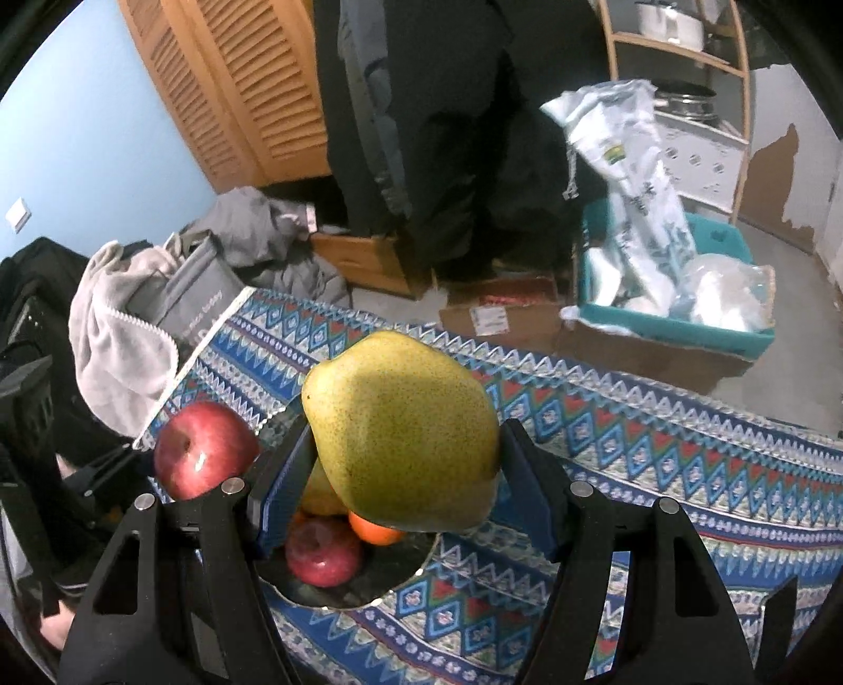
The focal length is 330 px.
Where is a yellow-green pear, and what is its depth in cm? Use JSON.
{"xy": [402, 422], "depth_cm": 8.9}
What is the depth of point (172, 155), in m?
0.801
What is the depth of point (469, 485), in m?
0.095
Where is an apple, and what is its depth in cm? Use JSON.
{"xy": [206, 446], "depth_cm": 14.2}
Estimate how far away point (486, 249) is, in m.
0.811
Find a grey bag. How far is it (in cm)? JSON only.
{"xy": [185, 303], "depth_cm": 53.6}
